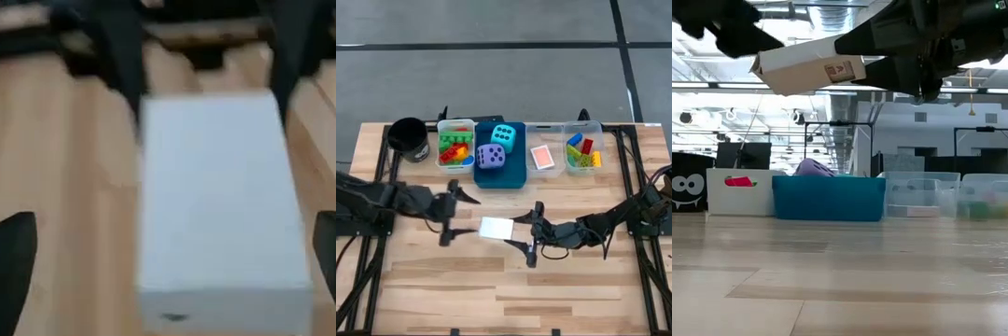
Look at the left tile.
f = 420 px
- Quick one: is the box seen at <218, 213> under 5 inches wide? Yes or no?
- Yes.
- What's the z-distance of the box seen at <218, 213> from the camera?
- Around 6.1 inches.
